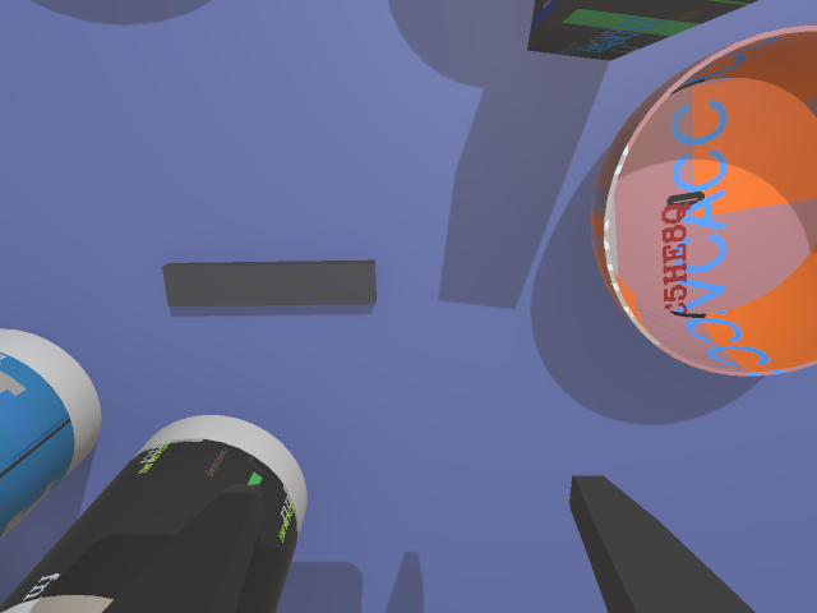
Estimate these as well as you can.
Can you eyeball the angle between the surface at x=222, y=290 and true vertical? 90°
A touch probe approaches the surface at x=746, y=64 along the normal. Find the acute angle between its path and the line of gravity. 71°
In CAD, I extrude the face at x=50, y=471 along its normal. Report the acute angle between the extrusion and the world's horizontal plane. 0°
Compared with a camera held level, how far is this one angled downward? 73°
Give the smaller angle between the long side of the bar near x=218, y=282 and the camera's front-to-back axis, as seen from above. 86°
